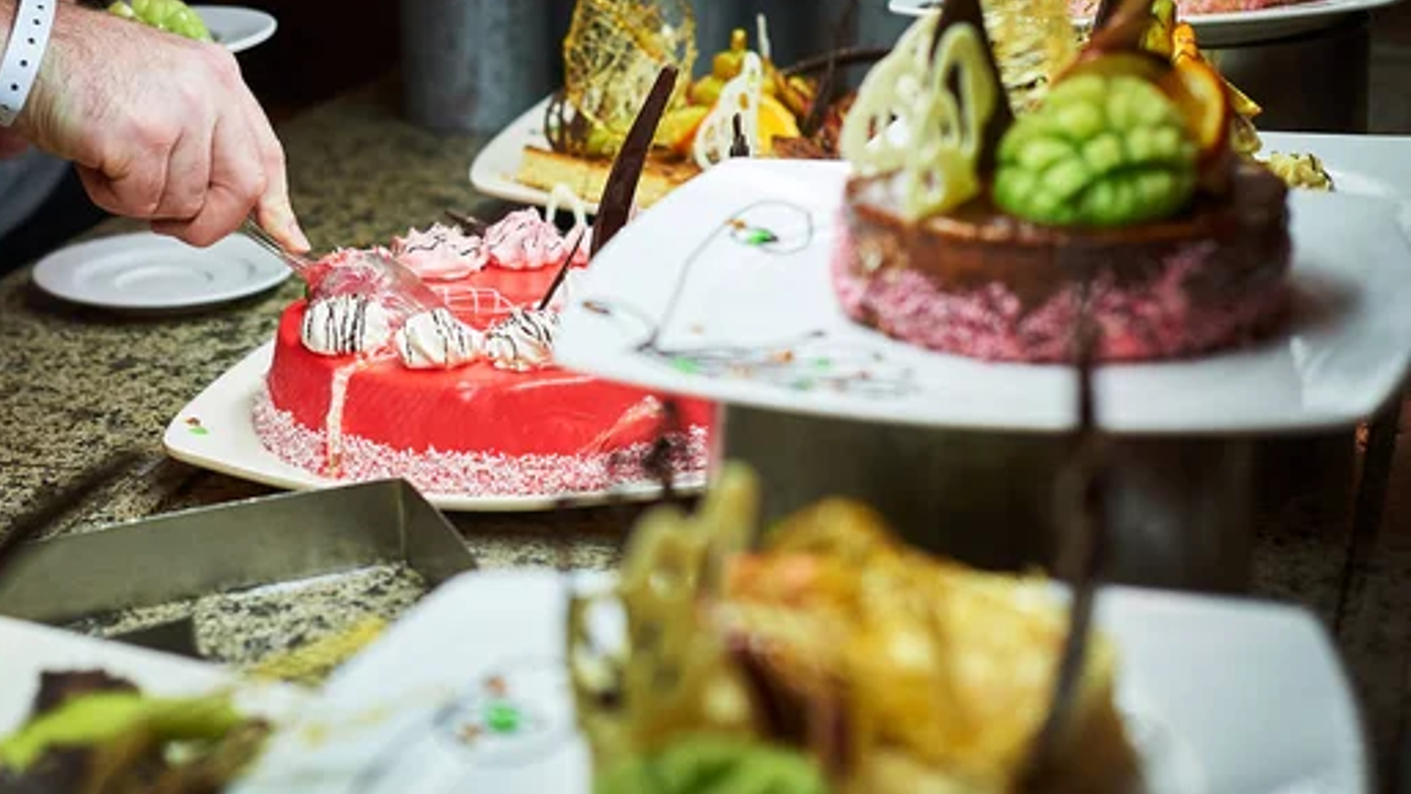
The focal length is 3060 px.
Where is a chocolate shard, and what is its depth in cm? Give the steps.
Pixel: (1082, 542)
Edge pixels: (1039, 789), (1093, 267)
Size in the image = √((1093 − 1039)² + (789 − 267)²) = 525 px
Physical size ≈ 17.3 cm
Depth = focal length × physical size ÷ size in the image = 3060 × 17.3 ÷ 525 = 100.8 cm
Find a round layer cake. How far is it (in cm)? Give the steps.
Pixel: (1039, 276)
Edge pixels: (835, 281), (1286, 276)
Size in the image = √((1286 − 835)² + (281 − 276)²) = 451 px
Physical size ≈ 17.5 cm
Depth = focal length × physical size ÷ size in the image = 3060 × 17.5 ÷ 451 = 118.7 cm
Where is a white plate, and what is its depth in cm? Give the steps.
Pixel: (248, 460)
Edge pixels: (171, 421), (660, 493)
Size in the image = √((660 − 171)² + (493 − 421)²) = 494 px
Physical size ≈ 26.5 cm
Depth = focal length × physical size ÷ size in the image = 3060 × 26.5 ÷ 494 = 164.1 cm
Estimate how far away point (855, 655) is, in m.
1.036
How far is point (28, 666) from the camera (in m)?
1.154
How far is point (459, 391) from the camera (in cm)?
157.3
